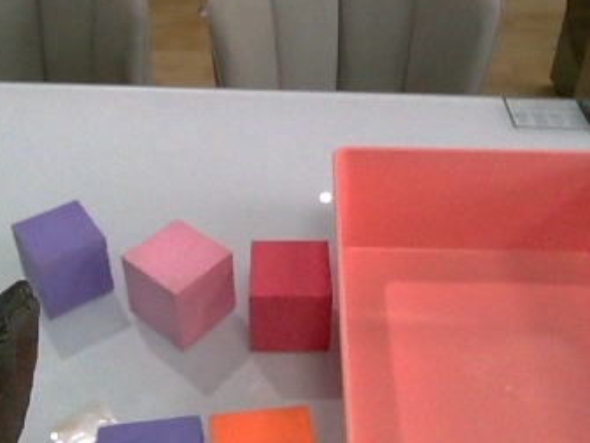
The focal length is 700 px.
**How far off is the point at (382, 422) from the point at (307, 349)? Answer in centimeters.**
8.2cm

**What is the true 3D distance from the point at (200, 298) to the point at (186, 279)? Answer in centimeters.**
2.3cm

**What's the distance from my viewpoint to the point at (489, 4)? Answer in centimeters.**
99.6cm

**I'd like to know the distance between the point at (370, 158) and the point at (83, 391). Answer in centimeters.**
29.1cm

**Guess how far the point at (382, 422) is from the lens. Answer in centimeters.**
50.0cm

